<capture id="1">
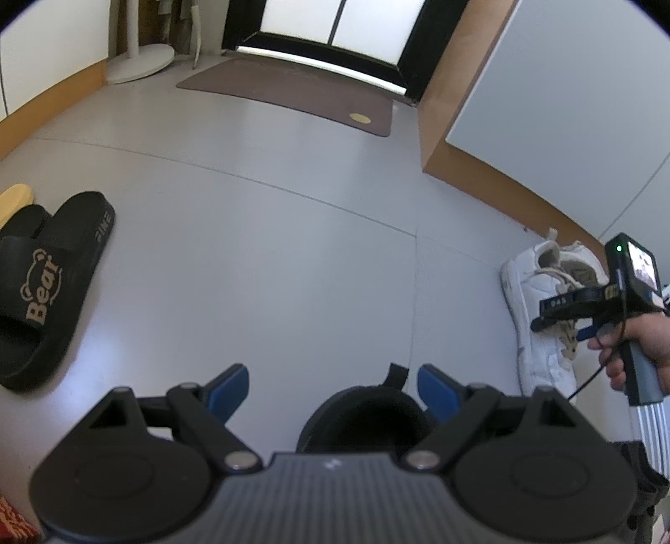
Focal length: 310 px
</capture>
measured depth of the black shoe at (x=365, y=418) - 206 mm.
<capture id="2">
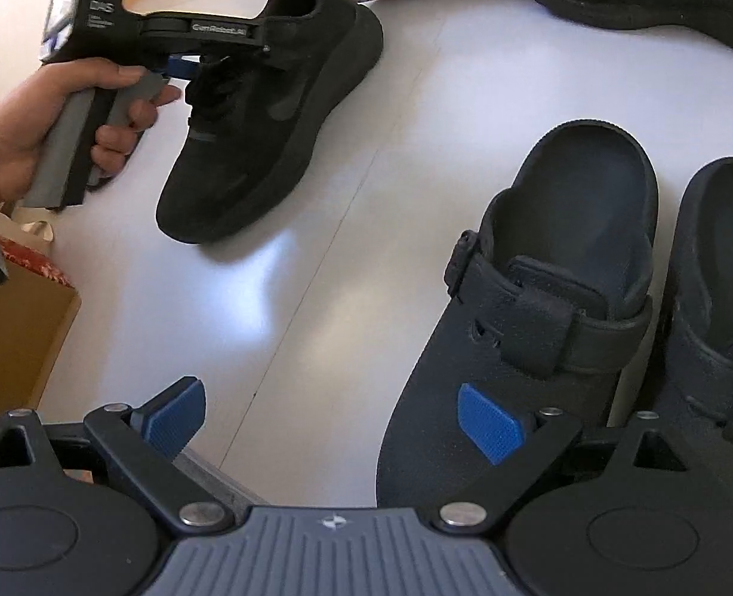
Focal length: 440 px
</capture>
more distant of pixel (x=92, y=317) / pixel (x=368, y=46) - Pixel (x=92, y=317).
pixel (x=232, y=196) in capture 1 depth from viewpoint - 415 mm.
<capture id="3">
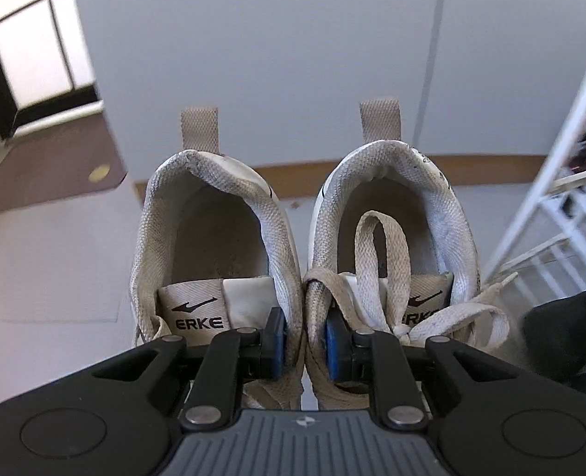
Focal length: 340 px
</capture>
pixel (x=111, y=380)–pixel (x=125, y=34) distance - 454 mm.
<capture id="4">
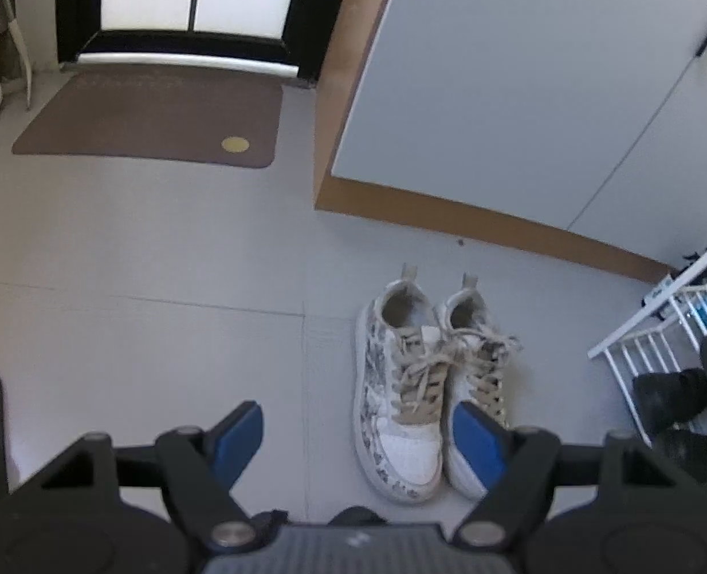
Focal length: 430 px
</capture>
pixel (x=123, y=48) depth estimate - 863 mm.
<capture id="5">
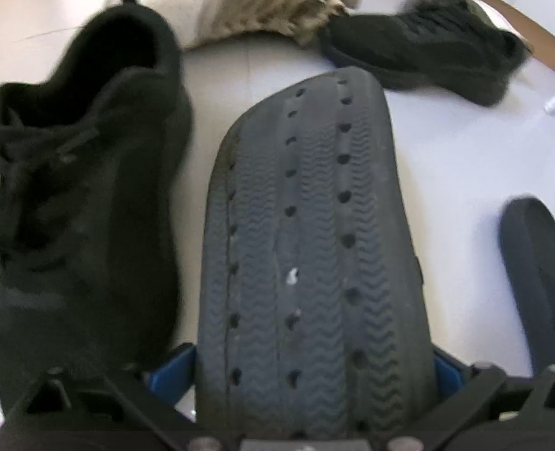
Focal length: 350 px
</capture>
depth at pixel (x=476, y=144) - 354 mm.
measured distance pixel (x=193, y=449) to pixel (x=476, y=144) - 419 mm.
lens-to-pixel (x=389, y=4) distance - 484 mm.
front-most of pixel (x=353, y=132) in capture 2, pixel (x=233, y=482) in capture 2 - Pixel (x=233, y=482) in capture 2.
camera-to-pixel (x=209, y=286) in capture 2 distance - 381 mm.
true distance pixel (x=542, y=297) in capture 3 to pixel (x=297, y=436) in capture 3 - 559 mm.
